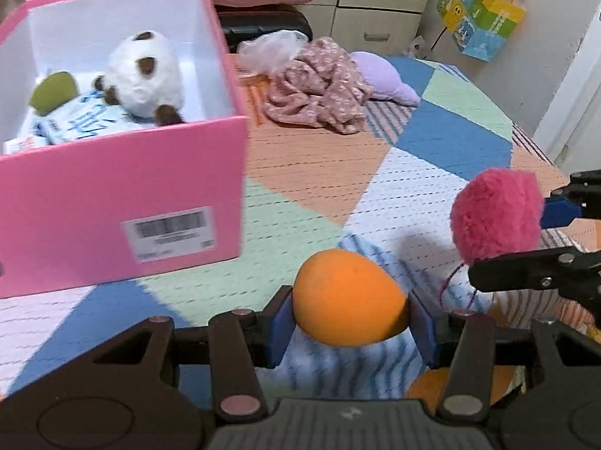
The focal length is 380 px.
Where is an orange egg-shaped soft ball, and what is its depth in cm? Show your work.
Location: (348, 302)
Edges: (293, 297), (406, 297)
Span in pixels = 406 - 293 = 113 px
Real span ≈ 4.5 cm
Distance from the camera = focal length * real span / span in pixels = 380 * 4.5 / 113 = 15.1 cm
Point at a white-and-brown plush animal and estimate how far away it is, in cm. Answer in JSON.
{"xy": [142, 78], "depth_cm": 27.0}
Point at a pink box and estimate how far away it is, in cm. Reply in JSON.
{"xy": [40, 220], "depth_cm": 14.5}
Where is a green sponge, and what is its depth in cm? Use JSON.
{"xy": [58, 87], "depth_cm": 26.9}
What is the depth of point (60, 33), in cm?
28.8
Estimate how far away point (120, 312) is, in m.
0.19
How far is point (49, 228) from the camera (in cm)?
15.1
